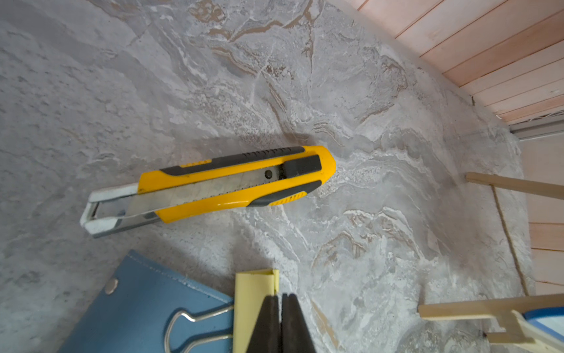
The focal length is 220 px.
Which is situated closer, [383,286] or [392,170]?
[383,286]

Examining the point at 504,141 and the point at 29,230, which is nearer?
the point at 29,230

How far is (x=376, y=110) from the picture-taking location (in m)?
0.24

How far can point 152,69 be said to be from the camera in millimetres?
130

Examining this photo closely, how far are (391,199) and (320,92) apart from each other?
0.13 meters

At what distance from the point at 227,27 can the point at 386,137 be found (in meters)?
0.19

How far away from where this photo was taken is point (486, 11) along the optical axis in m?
0.27

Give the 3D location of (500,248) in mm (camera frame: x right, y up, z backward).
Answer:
(377, -116, -382)

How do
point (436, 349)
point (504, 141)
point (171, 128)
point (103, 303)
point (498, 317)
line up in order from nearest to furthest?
point (103, 303), point (171, 128), point (498, 317), point (436, 349), point (504, 141)

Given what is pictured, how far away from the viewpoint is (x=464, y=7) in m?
0.27

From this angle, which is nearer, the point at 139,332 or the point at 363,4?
the point at 139,332

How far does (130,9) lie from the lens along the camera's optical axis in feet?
0.42

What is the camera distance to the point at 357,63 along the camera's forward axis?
0.23 metres

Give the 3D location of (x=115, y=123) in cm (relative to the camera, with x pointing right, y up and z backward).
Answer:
(-9.0, 2.7, -11.8)

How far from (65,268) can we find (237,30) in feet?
0.55

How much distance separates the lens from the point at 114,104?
0.389 ft

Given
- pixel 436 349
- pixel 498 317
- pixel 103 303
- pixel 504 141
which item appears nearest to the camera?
pixel 103 303

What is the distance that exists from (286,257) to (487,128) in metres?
0.48

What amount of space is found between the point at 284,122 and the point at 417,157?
193 mm

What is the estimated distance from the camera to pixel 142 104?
0.13 metres

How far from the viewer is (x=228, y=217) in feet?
0.47

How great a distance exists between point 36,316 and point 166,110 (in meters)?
0.11

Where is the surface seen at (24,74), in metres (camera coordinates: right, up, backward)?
(-0.121, 0.045, -0.102)
